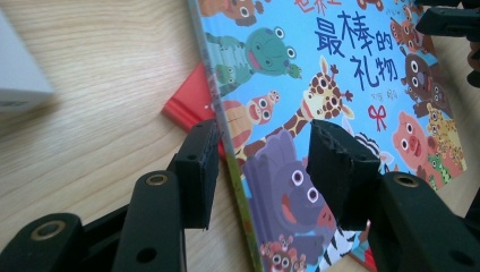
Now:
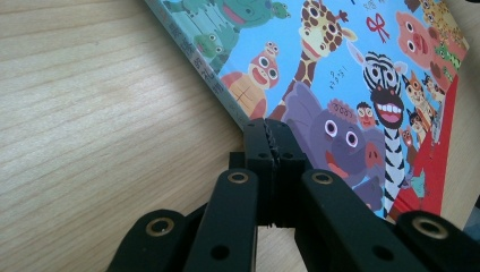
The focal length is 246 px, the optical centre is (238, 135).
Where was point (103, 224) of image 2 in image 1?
out of view
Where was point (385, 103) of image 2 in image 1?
hidden
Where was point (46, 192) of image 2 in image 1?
out of view
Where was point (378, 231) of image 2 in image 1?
on the gripper
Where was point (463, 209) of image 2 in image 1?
hidden
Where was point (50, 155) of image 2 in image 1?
out of view
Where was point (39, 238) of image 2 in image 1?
out of view
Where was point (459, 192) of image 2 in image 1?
hidden
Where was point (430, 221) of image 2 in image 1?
on the gripper
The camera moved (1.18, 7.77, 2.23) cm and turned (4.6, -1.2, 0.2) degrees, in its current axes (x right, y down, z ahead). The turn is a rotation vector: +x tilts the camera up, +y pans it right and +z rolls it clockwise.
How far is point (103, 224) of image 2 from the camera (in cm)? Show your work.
Same point in image 1: out of view, so can't triangulate
Depth ~ 8.7 cm
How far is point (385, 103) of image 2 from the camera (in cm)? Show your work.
Same point in image 1: hidden, so can't triangulate
Depth ~ 17.7 cm
